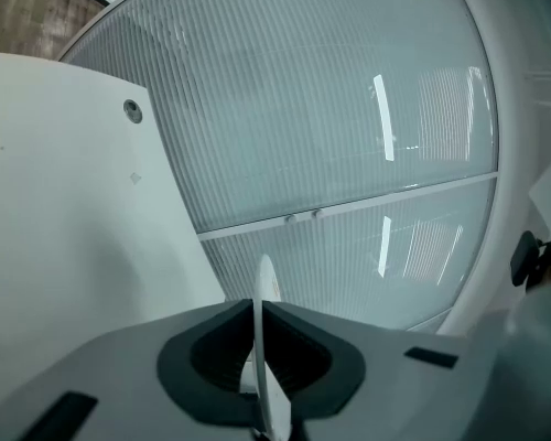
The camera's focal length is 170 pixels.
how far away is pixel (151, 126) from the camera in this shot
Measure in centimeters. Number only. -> 34.7
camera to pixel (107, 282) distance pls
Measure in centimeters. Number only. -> 18.2
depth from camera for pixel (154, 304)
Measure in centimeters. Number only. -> 27.5
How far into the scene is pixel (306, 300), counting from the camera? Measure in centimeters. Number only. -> 78.0
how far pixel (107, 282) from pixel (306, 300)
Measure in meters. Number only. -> 0.794
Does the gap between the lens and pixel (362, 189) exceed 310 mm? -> Yes
